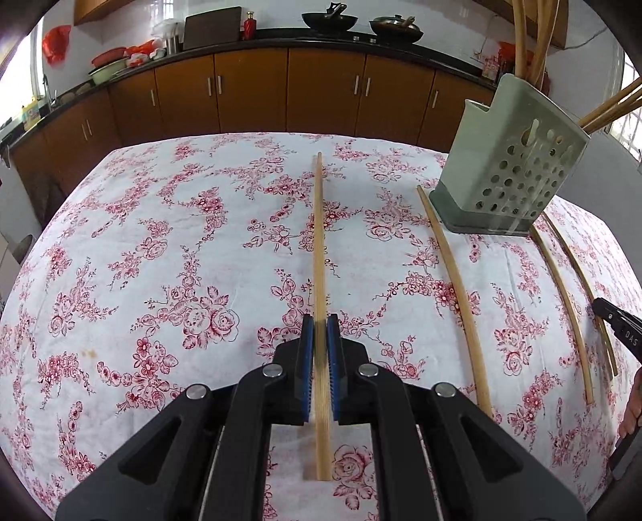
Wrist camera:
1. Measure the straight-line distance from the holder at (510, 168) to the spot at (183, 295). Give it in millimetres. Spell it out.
Two hundred forty-eight millimetres.
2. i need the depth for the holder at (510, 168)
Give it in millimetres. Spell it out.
One hundred forty millimetres.
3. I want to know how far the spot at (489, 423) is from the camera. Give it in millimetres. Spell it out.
Forty-seven millimetres.
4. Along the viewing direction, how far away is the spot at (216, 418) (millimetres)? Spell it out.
Sixty-three millimetres.
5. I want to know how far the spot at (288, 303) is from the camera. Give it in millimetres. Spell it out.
One hundred thirty-eight millimetres.
